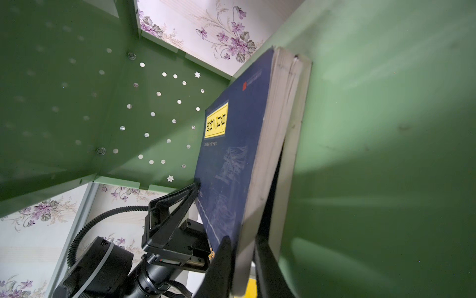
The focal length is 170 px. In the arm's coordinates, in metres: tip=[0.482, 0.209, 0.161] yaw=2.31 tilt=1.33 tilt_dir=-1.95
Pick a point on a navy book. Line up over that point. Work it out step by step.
Navy book: pixel (232, 144)
Where the gripper would land: (239, 243)
Offset right in the picture: about 0.001 m
Offset up in the picture: about 0.062 m
Picture right, in the arm's axes = (cos(yaw), sin(yaw)) = (cos(2.31), sin(2.31)) = (-0.674, 0.739)
Picture up, in the arm's axes = (-sin(yaw), cos(yaw)) = (-0.739, -0.674)
Move = offset right * picture right + offset up * picture up = 0.001 * (-0.674, 0.739) + 0.062 * (-0.739, -0.674) = (-0.046, -0.041) m
Target = tip + move = (0.482, 0.209) + (-0.046, -0.041) = (0.436, 0.168) m
Length of the move = sqrt((-0.046)^2 + (-0.041)^2) = 0.062 m
Lined up to begin with (within 0.02 m)? 0.062 >= 0.02, so no
